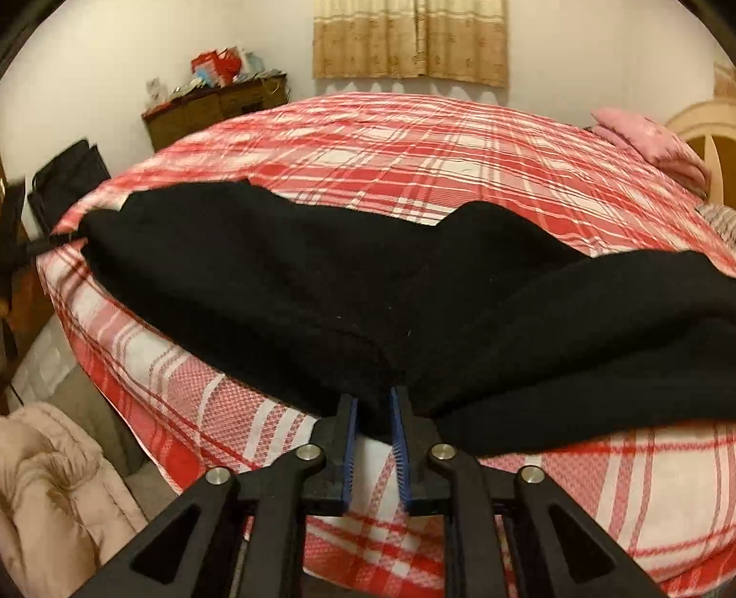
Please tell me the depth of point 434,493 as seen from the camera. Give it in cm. 6.2 cm.
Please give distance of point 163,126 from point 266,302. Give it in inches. 90.5 in.
